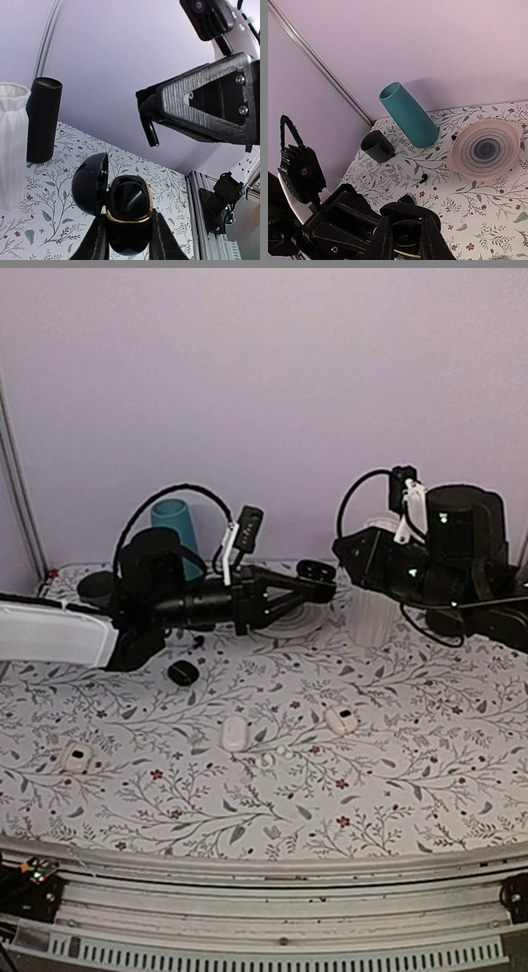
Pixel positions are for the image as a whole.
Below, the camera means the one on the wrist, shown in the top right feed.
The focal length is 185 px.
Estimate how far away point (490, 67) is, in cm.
46.0
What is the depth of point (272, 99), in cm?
57.1
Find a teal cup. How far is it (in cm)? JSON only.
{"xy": [409, 115], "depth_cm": 50.9}
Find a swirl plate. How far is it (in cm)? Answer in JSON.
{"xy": [485, 150], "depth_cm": 44.6}
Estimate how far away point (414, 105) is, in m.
0.51
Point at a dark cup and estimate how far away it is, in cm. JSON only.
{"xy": [377, 146], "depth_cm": 59.2}
